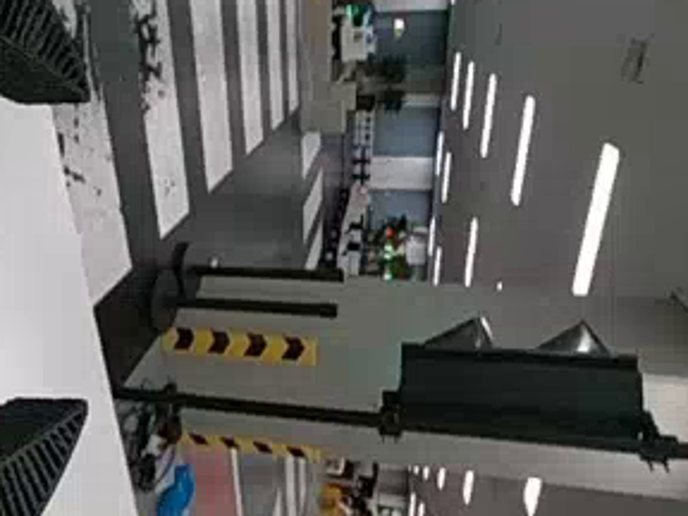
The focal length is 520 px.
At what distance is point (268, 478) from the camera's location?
539.2cm

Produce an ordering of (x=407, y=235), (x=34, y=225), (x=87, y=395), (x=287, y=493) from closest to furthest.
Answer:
(x=34, y=225) < (x=87, y=395) < (x=287, y=493) < (x=407, y=235)

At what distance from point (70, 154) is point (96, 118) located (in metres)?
0.22

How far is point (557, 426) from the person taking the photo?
1.69m

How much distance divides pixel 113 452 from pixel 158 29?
2208mm

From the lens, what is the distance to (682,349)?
258.5 cm

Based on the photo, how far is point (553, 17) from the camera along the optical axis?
17.722ft

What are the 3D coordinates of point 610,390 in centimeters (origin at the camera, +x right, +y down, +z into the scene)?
(80.3, 40.5, 168.5)

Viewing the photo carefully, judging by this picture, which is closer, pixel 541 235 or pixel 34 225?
pixel 34 225

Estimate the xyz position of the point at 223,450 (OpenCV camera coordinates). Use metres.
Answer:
(-0.875, 1.388, 3.667)

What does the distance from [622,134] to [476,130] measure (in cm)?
548.0

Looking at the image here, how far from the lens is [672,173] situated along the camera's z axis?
3159 mm

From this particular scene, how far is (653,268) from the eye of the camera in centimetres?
331.3

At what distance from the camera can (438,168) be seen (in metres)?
14.03

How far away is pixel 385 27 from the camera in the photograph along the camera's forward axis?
42.886 feet

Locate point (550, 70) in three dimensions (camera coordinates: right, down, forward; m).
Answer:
(2.047, -1.888, 5.428)

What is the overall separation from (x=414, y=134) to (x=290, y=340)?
12178 mm

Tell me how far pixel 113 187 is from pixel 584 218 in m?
3.72

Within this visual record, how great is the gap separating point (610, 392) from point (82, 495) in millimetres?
1572

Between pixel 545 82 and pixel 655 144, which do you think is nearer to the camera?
pixel 655 144

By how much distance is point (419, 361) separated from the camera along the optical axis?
1733mm

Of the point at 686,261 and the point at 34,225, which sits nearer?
the point at 34,225

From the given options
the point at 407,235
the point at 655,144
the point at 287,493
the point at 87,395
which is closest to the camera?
the point at 87,395
